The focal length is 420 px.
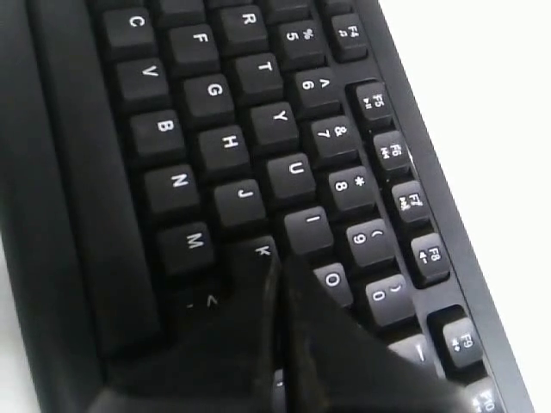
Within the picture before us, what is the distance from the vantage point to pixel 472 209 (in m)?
0.176

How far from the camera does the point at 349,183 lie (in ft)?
0.470

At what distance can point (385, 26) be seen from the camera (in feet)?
0.546

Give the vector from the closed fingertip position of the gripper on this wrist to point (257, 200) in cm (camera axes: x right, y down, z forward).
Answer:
(-0.7, -3.0, 1.6)

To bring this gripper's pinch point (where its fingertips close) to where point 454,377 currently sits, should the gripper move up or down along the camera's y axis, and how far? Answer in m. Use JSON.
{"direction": "down", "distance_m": 0.026}

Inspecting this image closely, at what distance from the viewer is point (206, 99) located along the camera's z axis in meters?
0.141

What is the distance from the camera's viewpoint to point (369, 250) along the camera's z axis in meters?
0.139

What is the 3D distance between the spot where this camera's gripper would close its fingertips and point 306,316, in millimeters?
40

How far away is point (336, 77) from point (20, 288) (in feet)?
0.405

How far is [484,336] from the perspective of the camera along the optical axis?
0.142 meters

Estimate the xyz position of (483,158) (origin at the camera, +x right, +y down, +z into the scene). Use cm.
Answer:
(8.9, -1.3, 18.3)

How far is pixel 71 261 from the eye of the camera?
124 millimetres

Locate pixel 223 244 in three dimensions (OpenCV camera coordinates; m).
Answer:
(-0.016, 0.017, 0.131)

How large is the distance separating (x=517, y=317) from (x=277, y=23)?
0.147 meters

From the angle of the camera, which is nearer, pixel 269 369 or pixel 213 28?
pixel 269 369

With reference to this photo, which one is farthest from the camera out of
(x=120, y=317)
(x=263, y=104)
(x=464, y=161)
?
(x=464, y=161)

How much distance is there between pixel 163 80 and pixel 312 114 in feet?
0.169

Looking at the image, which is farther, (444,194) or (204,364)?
(444,194)

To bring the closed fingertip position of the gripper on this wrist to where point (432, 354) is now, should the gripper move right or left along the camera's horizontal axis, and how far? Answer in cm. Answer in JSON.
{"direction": "right", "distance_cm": 4.9}

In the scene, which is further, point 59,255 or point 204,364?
point 59,255

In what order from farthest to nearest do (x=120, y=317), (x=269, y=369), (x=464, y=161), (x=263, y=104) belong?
(x=464, y=161) > (x=263, y=104) > (x=120, y=317) > (x=269, y=369)

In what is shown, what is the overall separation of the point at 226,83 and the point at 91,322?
0.085 meters

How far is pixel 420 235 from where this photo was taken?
14.4cm

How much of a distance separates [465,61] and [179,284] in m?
0.157

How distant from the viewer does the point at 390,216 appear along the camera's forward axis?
0.146m

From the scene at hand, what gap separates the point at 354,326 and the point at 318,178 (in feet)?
0.233

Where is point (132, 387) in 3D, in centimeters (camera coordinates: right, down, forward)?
(-1.8, 2.5, 5.3)
